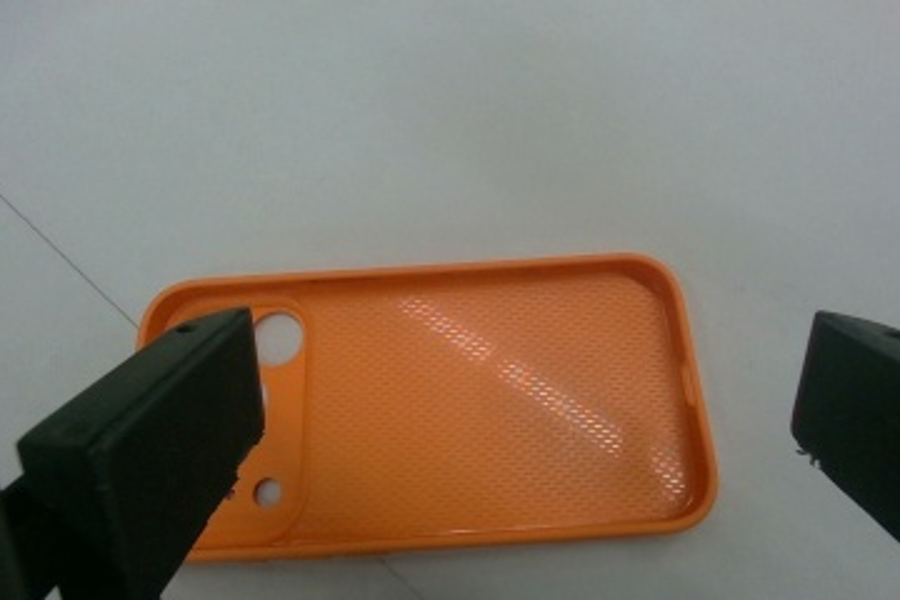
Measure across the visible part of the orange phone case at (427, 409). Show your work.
Real size: about 7.8 cm
Edge pixels: (418, 267), (436, 547)
Size in the image = sqrt((436 - 418)^2 + (547 - 267)^2) = 281 px
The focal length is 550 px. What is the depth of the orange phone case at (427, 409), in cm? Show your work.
Distance = focal length * real size / size in the image = 550 * 7.8 / 281 = 15.3 cm
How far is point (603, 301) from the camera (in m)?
0.16
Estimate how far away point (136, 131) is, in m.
0.20
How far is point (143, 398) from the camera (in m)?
0.06
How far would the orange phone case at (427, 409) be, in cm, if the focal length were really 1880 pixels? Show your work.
Distance = focal length * real size / size in the image = 1880 * 7.8 / 281 = 52.2 cm
